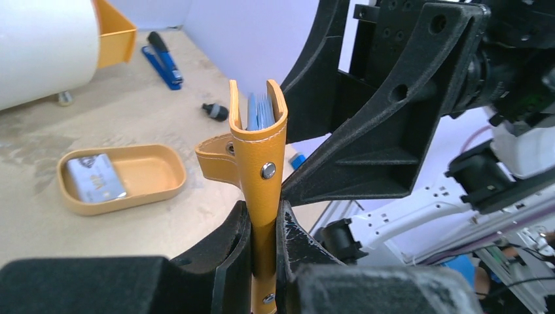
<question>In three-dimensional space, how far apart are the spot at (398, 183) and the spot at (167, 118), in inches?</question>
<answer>roughly 23.0 inches</answer>
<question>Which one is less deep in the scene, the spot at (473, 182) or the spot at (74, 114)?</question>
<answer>the spot at (473, 182)</answer>
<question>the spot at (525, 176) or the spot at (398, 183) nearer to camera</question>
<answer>the spot at (398, 183)</answer>
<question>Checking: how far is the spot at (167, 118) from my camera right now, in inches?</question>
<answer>roughly 25.2 inches</answer>
